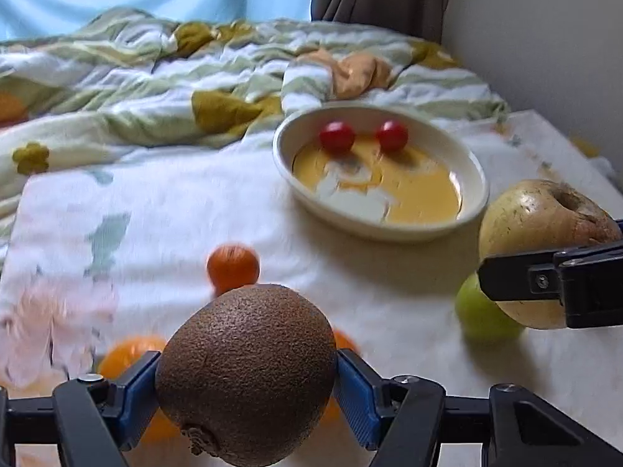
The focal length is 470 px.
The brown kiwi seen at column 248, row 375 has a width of 5.4 centimeters.
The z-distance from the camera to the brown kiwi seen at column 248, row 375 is 11.9 centimeters.
